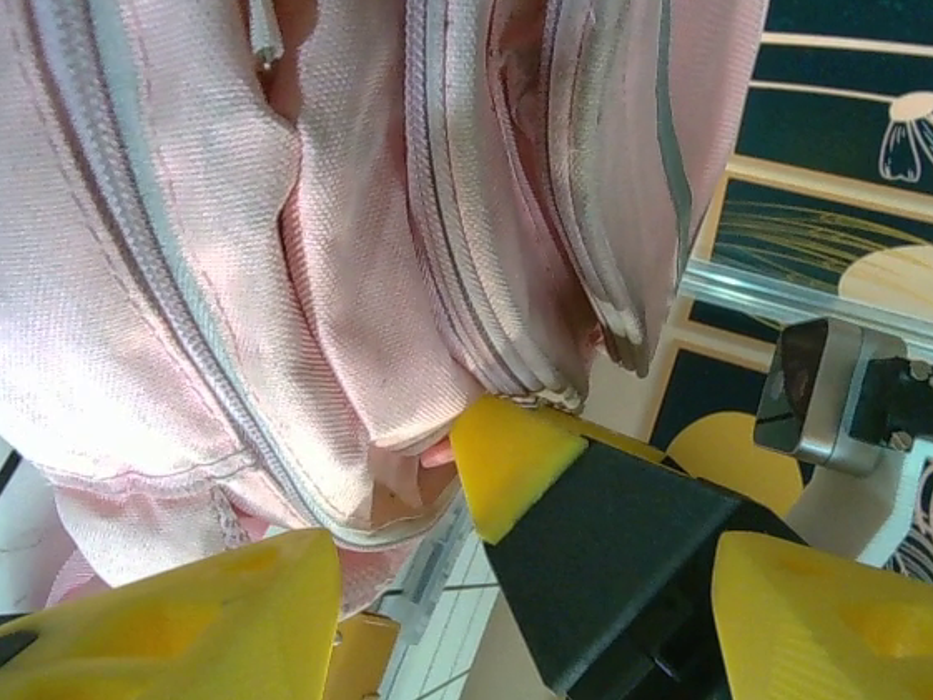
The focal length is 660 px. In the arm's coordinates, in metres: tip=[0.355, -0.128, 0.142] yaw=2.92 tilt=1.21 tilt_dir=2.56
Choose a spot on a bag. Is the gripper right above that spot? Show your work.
Bag: at (213, 283)
Spot straight below the gripper: (98, 395)
Error right in the picture: about 0.017 m
Error up in the picture: about 0.019 m
Picture right, in the arm's axes = (cos(yaw), sin(yaw)) = (cos(2.92), sin(2.92)) = (-0.976, 0.220)
Picture up, in the arm's axes = (-sin(yaw), cos(yaw)) = (-0.220, -0.976)
Move = error right * picture right + error up * picture up = 0.017 * (-0.976, 0.220) + 0.019 * (-0.220, -0.976) = (-0.021, -0.015) m
Target = tip + move = (0.355, -0.128) + (-0.021, -0.015) = (0.334, -0.143) m
Distance to move = sqrt((-0.021)^2 + (-0.015)^2) = 0.026 m
Lined up (within 0.02 m)? 0.026 >= 0.02, so no
